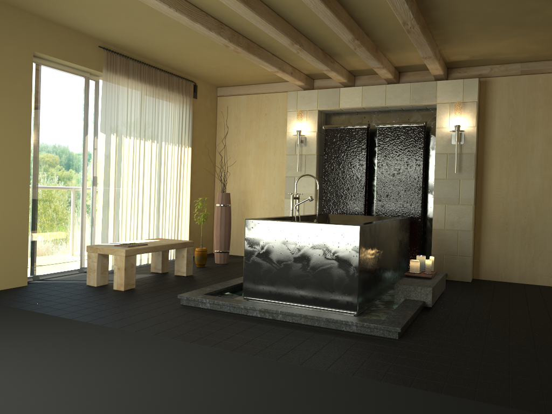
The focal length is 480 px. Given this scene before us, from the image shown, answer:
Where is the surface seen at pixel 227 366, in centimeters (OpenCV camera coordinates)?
(-28, 94, 270)

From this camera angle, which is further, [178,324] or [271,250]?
[271,250]

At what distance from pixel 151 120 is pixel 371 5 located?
10.7ft

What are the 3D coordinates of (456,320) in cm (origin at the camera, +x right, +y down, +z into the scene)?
(147, 98, 389)

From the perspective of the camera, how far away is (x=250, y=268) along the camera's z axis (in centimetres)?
427

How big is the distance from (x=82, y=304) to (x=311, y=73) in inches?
166

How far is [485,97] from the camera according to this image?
592 centimetres

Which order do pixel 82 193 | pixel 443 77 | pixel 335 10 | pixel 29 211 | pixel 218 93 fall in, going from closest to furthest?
pixel 335 10 < pixel 29 211 < pixel 82 193 < pixel 443 77 < pixel 218 93

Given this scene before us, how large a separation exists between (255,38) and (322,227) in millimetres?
2398

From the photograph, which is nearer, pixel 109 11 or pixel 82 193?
pixel 109 11

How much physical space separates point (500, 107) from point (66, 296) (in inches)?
208

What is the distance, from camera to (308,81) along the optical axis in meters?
6.73

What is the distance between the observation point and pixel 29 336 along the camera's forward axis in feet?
10.3

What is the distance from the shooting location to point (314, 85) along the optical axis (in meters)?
6.91

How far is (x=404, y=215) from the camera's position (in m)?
6.05

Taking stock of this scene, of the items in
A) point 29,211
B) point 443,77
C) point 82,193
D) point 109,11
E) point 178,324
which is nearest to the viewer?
point 178,324

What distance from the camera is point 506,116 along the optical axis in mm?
5823

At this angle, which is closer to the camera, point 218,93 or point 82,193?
point 82,193

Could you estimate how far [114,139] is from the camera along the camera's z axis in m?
5.64

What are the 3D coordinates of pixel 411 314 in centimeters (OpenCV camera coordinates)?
(106, 89, 373)

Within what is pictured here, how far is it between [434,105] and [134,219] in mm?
4024

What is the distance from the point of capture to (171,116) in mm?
6568

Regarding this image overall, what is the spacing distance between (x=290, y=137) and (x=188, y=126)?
1493mm
